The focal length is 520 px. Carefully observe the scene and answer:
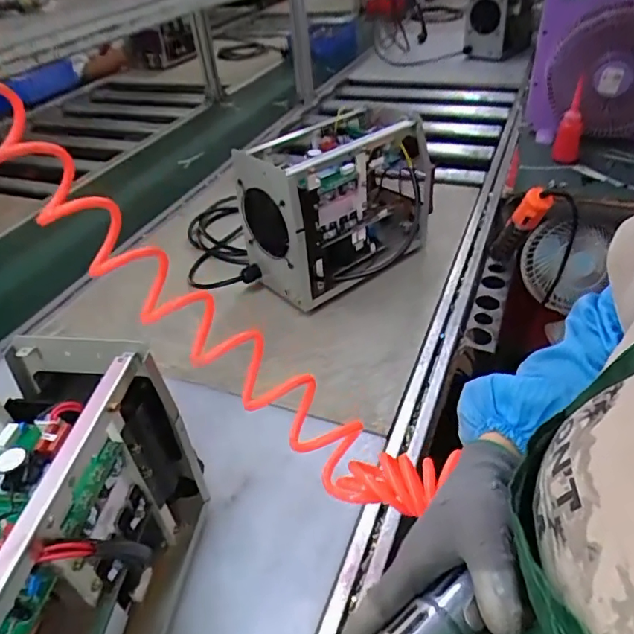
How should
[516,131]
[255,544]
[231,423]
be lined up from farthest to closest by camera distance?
[516,131] > [231,423] > [255,544]

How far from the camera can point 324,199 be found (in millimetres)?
744

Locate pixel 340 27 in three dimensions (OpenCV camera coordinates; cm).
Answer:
(8.8, -108.3, 193.5)

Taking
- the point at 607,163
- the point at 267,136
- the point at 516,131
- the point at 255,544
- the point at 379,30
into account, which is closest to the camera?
the point at 255,544

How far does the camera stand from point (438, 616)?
0.302 meters

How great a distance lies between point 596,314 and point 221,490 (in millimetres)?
429

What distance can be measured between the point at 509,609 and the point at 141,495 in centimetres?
32.7

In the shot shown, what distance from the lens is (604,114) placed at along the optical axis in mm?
1043

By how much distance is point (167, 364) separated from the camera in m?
0.766

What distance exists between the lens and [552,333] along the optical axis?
4.118ft

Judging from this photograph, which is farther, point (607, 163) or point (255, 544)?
point (607, 163)

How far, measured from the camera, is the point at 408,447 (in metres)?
0.626

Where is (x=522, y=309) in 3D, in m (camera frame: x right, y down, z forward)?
(0.478, -0.016, 1.202)

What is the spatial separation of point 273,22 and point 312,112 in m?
0.809

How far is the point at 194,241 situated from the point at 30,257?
1.081ft

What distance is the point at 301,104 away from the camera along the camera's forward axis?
150.8cm

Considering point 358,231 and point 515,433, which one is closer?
point 515,433

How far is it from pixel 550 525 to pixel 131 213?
1204mm

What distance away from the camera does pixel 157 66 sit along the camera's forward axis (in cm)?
211.6

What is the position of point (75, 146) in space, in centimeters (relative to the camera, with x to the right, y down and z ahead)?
(-72.4, -51.2, 155.1)

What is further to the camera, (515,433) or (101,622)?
(101,622)

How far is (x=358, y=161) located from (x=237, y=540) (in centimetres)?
52.5

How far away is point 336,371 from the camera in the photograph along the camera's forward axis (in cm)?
73.2
